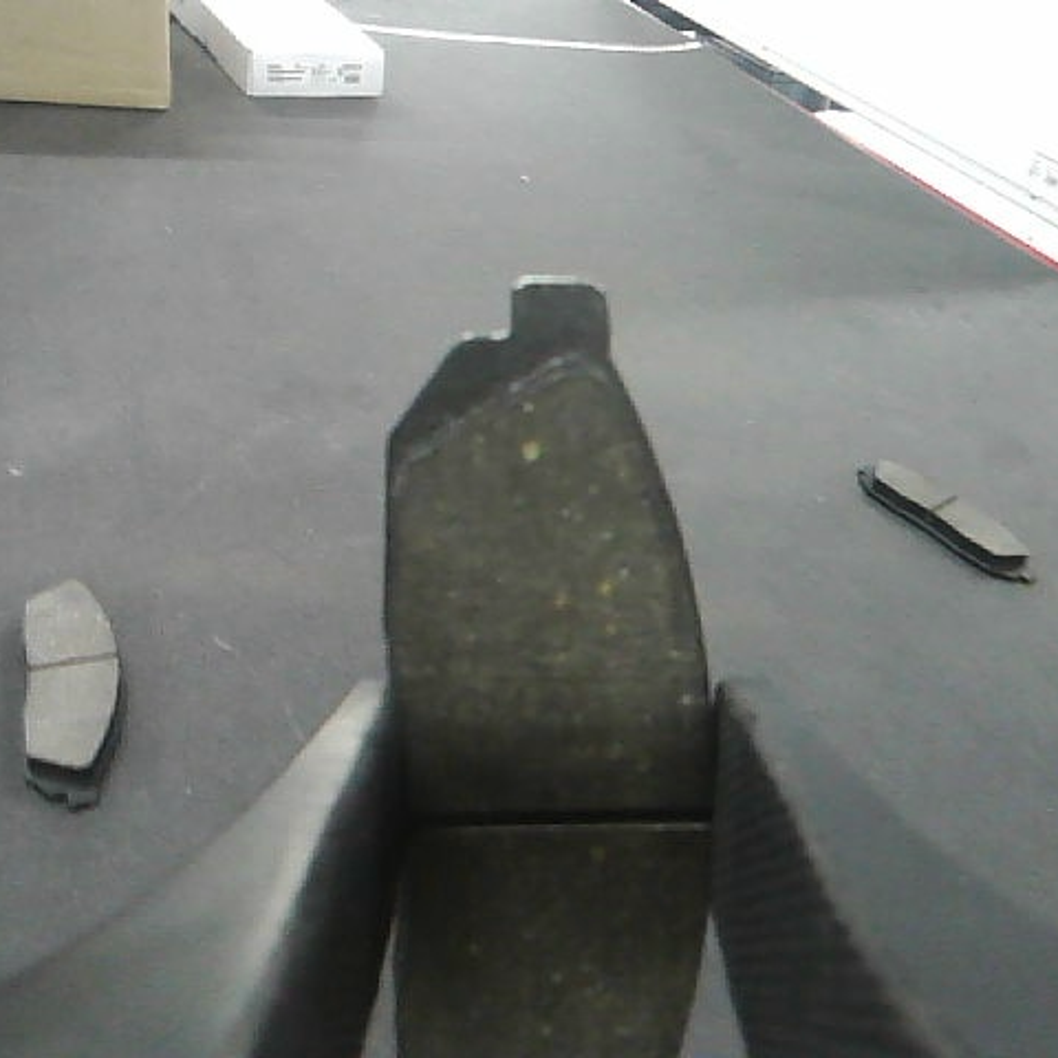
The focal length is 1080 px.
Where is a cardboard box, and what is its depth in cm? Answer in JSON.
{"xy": [276, 45], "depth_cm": 105.5}
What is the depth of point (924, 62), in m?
1.225
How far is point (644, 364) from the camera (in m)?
0.740
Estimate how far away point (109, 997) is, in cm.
6.9
